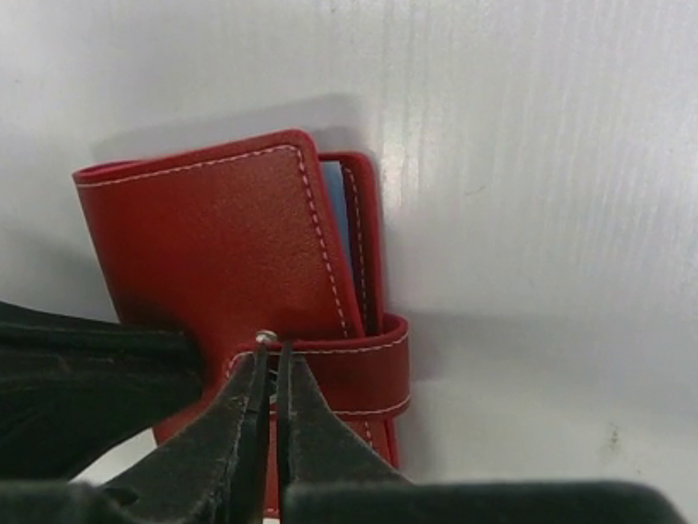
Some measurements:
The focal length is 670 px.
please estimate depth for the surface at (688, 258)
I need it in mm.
around 140 millimetres
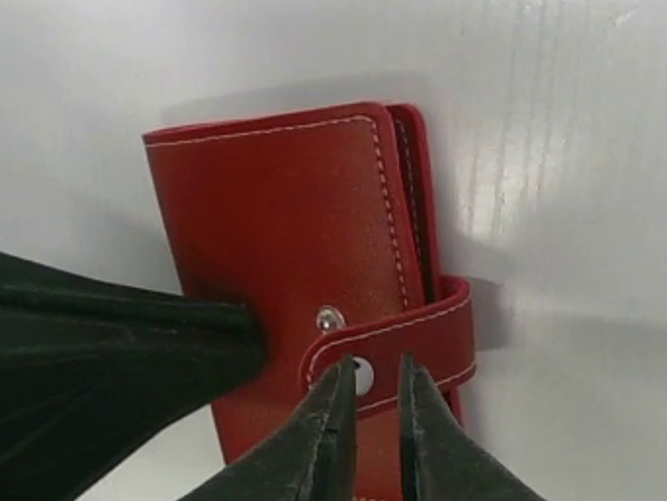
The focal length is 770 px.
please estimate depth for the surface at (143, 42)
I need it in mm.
around 214 millimetres
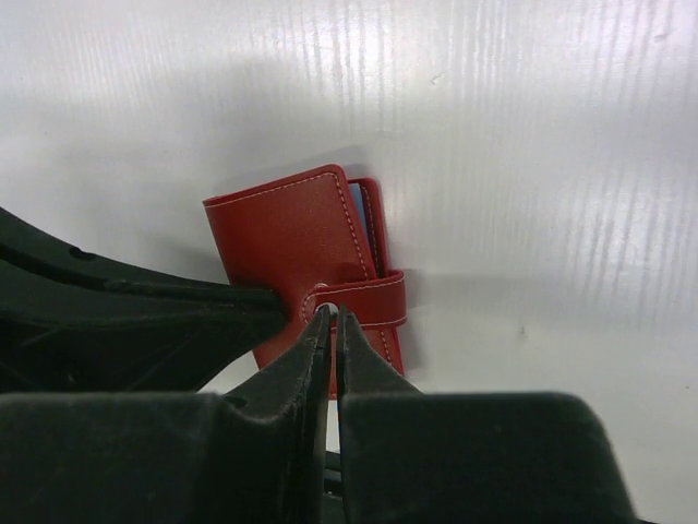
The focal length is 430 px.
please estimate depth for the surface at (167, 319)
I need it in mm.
around 157 millimetres
